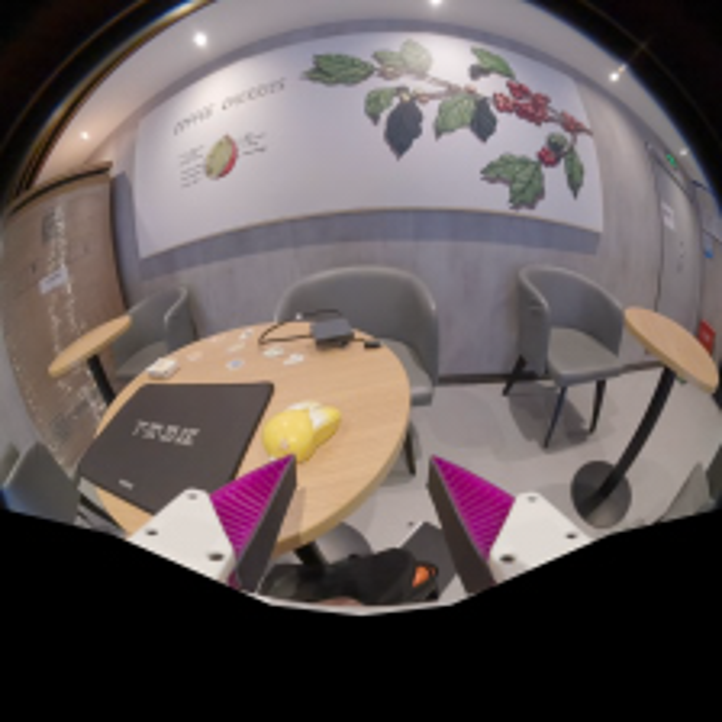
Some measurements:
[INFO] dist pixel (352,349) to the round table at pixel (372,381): 11.0 centimeters.
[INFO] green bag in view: No.
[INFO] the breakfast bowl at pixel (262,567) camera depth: No breakfast bowl in this image.
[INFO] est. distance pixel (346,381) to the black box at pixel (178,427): 25.4 centimeters.
